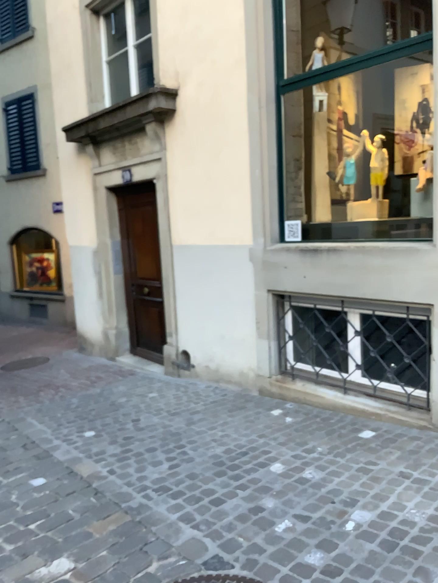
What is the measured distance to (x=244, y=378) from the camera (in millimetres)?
4832

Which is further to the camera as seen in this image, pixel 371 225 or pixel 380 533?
pixel 371 225

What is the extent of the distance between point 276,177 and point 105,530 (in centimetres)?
306

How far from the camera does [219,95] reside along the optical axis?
4625 mm

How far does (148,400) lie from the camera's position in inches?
186

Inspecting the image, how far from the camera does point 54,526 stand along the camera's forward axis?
262cm

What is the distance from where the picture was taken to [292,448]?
130 inches

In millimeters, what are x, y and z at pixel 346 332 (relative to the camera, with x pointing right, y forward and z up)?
(1042, 3975, -384)

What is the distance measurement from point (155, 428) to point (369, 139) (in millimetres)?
2981

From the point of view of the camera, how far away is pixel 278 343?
4547 millimetres

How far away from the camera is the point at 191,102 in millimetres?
4961

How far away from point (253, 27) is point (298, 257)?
6.64 feet

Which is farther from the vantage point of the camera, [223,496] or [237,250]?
[237,250]

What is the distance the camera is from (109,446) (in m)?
3.65

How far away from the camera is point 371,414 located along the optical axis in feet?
12.2

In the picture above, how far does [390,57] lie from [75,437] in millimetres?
3716

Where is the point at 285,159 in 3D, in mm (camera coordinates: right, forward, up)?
(653, 4777, 1225)

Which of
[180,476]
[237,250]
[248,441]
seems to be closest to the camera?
[180,476]

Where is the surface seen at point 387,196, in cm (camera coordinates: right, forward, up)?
(136, 394, 72)

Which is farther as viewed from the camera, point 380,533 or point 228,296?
point 228,296

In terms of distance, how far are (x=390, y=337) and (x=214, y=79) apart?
9.36 feet

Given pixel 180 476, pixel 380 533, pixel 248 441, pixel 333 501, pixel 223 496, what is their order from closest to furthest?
pixel 380 533, pixel 333 501, pixel 223 496, pixel 180 476, pixel 248 441

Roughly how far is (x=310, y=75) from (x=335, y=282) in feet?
5.60
